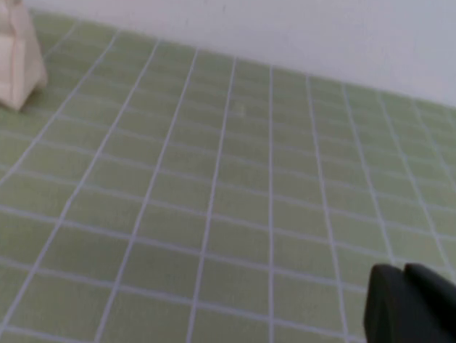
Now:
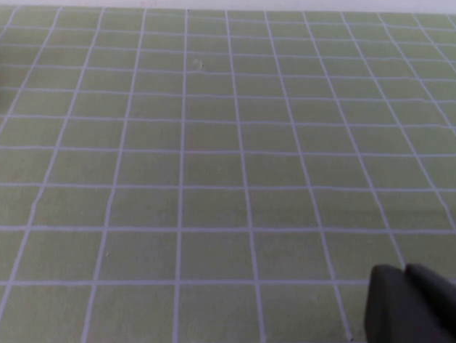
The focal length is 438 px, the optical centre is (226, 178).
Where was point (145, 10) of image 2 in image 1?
[197, 50]
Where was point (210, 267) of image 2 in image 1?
[228, 297]
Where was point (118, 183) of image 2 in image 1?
[150, 198]
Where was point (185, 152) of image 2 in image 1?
[217, 183]
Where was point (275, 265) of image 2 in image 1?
[291, 308]
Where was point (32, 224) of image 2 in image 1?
[64, 219]
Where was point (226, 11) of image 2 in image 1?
[271, 66]
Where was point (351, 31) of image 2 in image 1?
[383, 108]
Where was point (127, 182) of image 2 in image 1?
[159, 200]
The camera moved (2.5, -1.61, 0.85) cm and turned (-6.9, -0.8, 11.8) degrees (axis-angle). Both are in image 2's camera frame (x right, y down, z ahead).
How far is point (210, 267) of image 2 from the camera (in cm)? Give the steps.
Match in image 1: (228, 297)
Lens distortion: small
Without the rotation = (228, 297) rotated by (6.9, 0.8, -11.8) degrees = (252, 239)
Parallax in x = 252 − 210 = 42 px
Pixels from centre = 252 − 226 = 26 px
Depth = (focal length × move right − pixels from centre × move ahead) / parallax = (438 × 2.5 − 26 × 0.85) / 42 = (1095 − 22.1) / 42 = 1072.9 / 42 = 25.5 cm
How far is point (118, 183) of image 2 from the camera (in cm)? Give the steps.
Match in image 1: (150, 198)
Lens distortion: small
Without the rotation = (150, 198) rotated by (6.9, 0.8, -11.8) degrees = (157, 160)
Parallax in x = 157 − 118 = 39 px
Pixels from centre = 157 − 226 = -69 px
Depth = (focal length × move right − pixels from centre × move ahead) / parallax = (438 × 2.5 − (-69) × 0.85) / 39 = (1095 − (-58.65)) / 39 = 1153.65 / 39 = 29.6 cm
